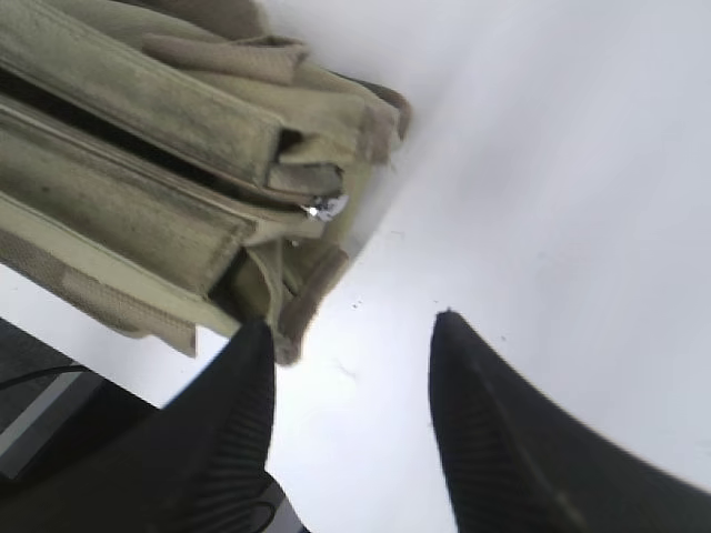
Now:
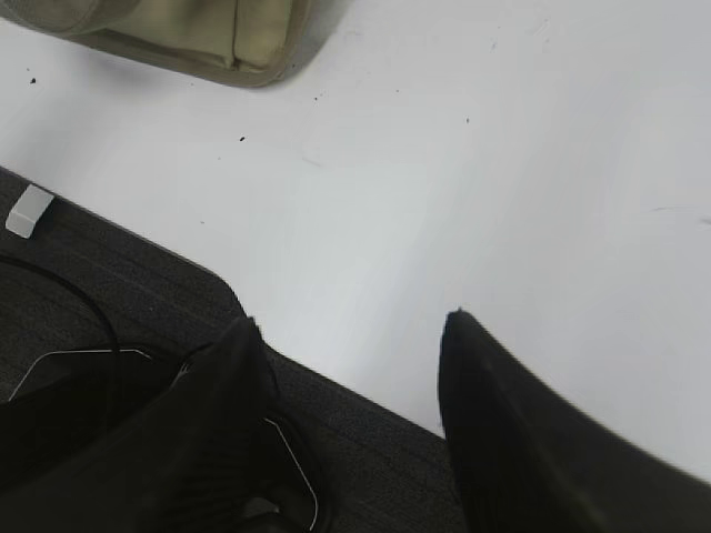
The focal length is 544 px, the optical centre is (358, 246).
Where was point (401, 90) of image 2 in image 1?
[420, 297]
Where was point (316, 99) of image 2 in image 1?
[339, 301]
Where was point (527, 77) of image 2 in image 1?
[545, 292]
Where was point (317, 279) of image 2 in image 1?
[339, 469]
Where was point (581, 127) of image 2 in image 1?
[591, 349]
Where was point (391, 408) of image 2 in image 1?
out of view
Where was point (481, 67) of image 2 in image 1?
[501, 278]
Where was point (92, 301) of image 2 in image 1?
hidden
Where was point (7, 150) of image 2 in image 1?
[75, 336]
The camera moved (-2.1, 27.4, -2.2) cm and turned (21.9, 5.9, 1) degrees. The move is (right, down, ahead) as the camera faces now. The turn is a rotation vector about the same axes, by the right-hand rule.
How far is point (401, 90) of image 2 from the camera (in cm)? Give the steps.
Match in image 1: (420, 297)
Lens distortion: small
Without the rotation = (420, 297) rotated by (-21.9, -5.9, -1) degrees = (370, 524)
Parallax in y = 524 - 90 = 434 px
Pixels from centre = 524 - 246 = 278 px
Depth = (focal length * move down - pixels from centre * move ahead) / parallax = (544 * 27.4 - 278 * (-2.2)) / 434 = (14905.6 - (-611.6)) / 434 = 15517.2 / 434 = 35.8 cm
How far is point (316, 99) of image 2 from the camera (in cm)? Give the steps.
Match in image 1: (339, 301)
Lens distortion: small
Without the rotation = (339, 301) rotated by (-21.9, -5.9, -1) degrees = (279, 534)
Parallax in y = 534 - 99 = 435 px
Pixels from centre = 534 - 246 = 288 px
Depth = (focal length * move down - pixels from centre * move ahead) / parallax = (544 * 27.4 - 288 * (-2.2)) / 435 = (14905.6 - (-633.6)) / 435 = 15539.2 / 435 = 35.7 cm
